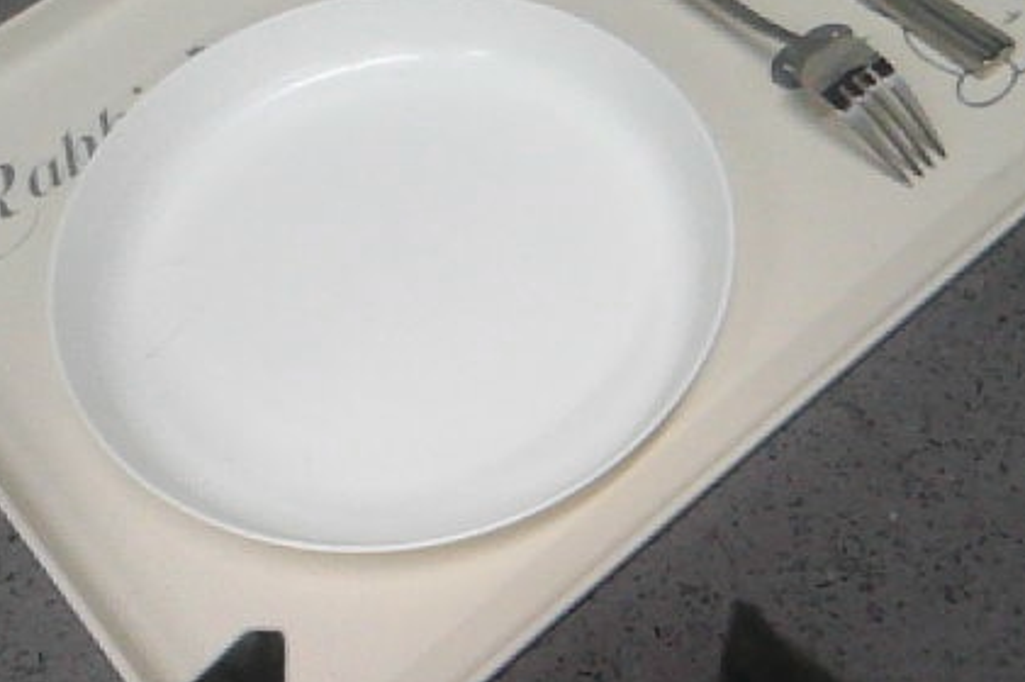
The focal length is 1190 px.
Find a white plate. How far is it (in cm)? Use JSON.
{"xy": [395, 266], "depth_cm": 33.8}
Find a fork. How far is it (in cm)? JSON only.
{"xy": [826, 64], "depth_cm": 34.9}
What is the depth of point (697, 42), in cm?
37.0
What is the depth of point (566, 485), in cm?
29.6
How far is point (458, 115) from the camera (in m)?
0.36
